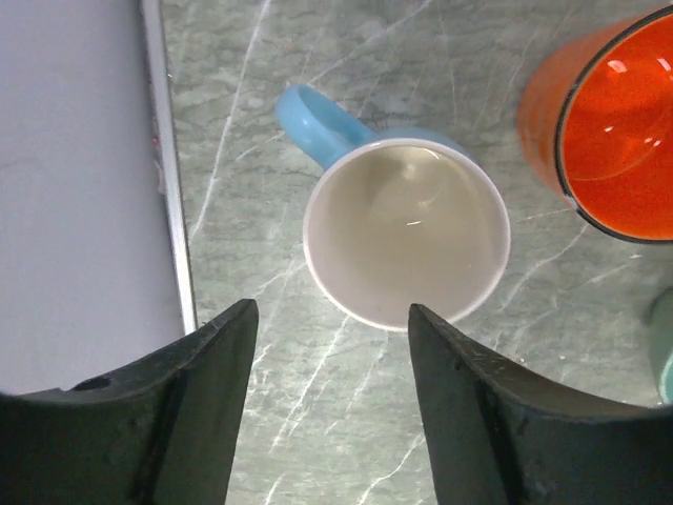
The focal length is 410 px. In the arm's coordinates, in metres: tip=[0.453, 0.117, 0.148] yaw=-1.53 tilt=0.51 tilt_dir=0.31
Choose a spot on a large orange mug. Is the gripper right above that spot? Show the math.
Large orange mug: at (594, 121)
Where the gripper would land: (370, 211)
Gap right in the image ≈ 0.123 m
Gap up in the image ≈ 0.057 m
Image right, in the arm's axes = (cos(yaw), sin(yaw)) = (cos(-1.53), sin(-1.53)) = (0.041, -0.999)
Image up, in the arm's axes = (-sin(yaw), cos(yaw)) = (0.999, 0.041)
Move = gap right × image right + gap up × image up = 0.123 × (0.041, -0.999) + 0.057 × (0.999, 0.041) = (0.062, -0.121) m
Goal = tip + move = (0.453, 0.117) + (0.062, -0.121) = (0.515, -0.004) m
Distance to move = √(0.062² + (-0.121)²) = 0.136 m
Lined up (within 0.02 m)? 0.136 ≥ 0.02, so no
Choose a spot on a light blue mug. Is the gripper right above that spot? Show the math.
Light blue mug: at (407, 221)
Where the gripper would land: (370, 211)
Gap right in the image ≈ 0.025 m
Gap up in the image ≈ -0.006 m
Image right, in the arm's axes = (cos(yaw), sin(yaw)) = (cos(-1.53), sin(-1.53)) = (0.041, -0.999)
Image up, in the arm's axes = (-sin(yaw), cos(yaw)) = (0.999, 0.041)
Move = gap right × image right + gap up × image up = 0.025 × (0.041, -0.999) + (-0.006) × (0.999, 0.041) = (-0.005, -0.025) m
Goal = tip + move = (0.453, 0.117) + (-0.005, -0.025) = (0.448, 0.092) m
Distance to move = √((-0.005)² + (-0.025)²) = 0.025 m
Lined up (within 0.02 m)? 0.025 ≥ 0.02, so no
